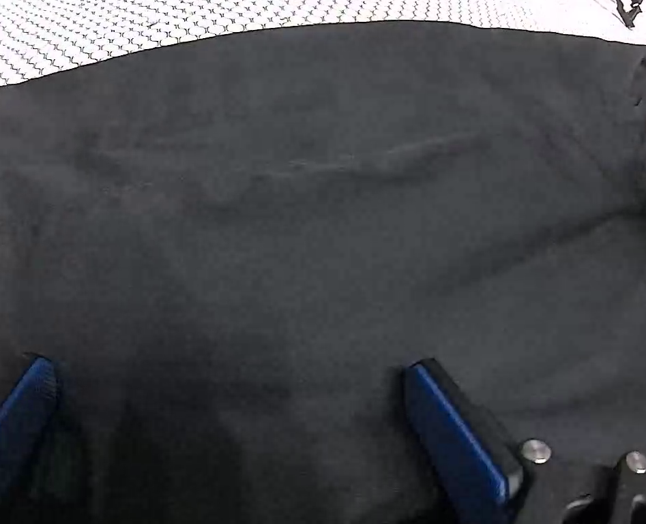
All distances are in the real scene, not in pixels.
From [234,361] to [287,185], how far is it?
74 mm

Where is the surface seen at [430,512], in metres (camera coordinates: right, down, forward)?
(0.036, 0.073, 0.107)

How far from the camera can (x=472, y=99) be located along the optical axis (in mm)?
228

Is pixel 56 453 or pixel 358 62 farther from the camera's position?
pixel 358 62

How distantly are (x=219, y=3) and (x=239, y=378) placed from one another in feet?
0.79

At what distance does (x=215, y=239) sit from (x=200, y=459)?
0.07m

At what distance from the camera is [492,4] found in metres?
0.35

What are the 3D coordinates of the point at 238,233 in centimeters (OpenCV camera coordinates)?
(-3.0, -1.0, 14.7)

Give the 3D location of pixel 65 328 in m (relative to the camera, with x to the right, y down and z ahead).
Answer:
(-0.080, 0.022, 0.115)

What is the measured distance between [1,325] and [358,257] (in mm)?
126

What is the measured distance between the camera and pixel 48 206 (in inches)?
5.36

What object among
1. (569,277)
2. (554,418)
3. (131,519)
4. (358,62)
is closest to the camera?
(131,519)

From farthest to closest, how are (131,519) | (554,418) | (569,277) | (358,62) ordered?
(358,62), (569,277), (554,418), (131,519)

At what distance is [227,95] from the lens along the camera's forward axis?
0.617ft

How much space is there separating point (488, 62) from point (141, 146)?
0.24 meters

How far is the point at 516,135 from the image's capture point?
0.721ft

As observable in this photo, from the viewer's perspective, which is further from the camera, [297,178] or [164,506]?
[297,178]

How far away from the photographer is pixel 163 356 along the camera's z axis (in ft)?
0.38

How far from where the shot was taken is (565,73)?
278 millimetres

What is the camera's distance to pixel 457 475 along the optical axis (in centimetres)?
8.7

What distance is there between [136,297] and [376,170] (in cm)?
11.0

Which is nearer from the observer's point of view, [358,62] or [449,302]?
[449,302]

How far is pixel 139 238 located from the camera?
0.14 m
